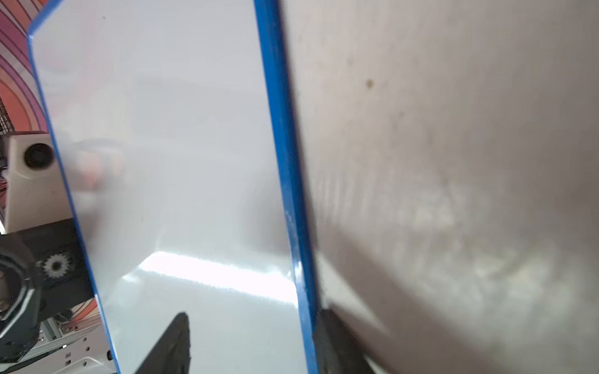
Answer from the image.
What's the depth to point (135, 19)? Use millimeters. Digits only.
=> 103
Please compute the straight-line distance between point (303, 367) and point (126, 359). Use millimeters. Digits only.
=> 189
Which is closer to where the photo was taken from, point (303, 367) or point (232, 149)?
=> point (232, 149)
